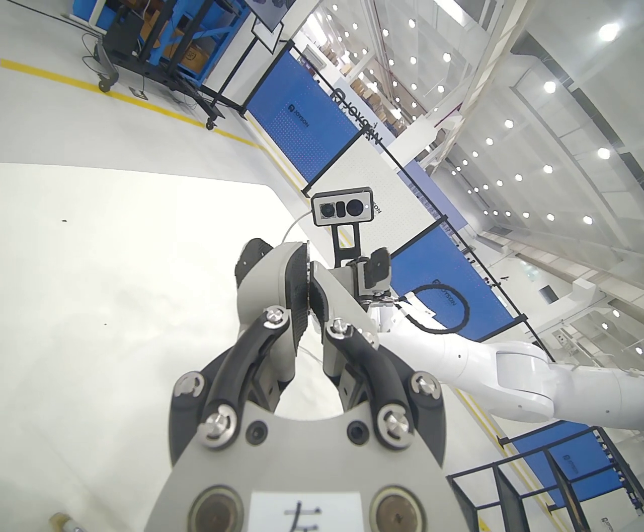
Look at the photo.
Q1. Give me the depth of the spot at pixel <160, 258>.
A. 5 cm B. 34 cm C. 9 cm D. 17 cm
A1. B.

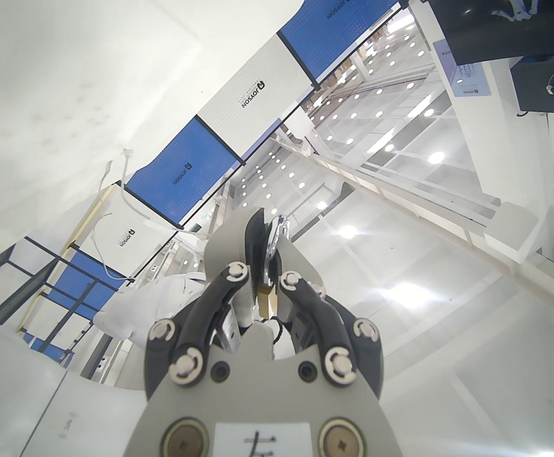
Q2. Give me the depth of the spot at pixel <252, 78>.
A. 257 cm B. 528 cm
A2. A.

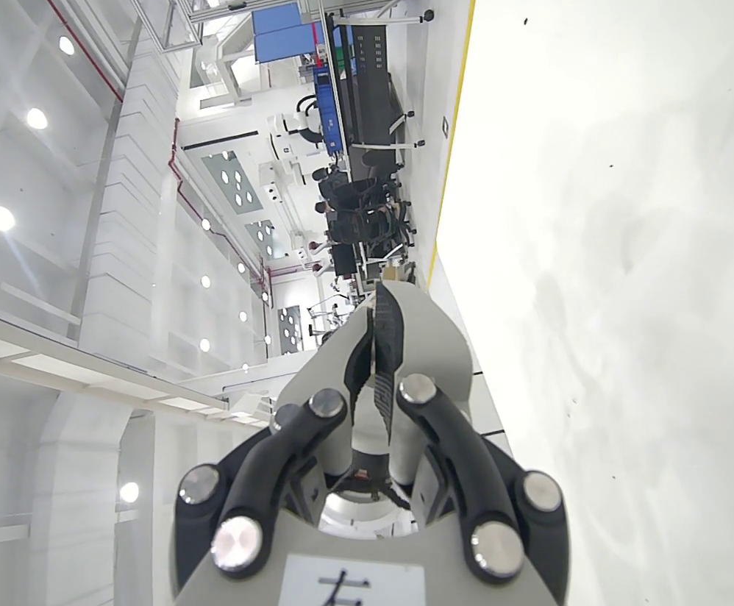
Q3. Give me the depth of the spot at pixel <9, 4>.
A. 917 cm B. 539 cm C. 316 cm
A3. C.

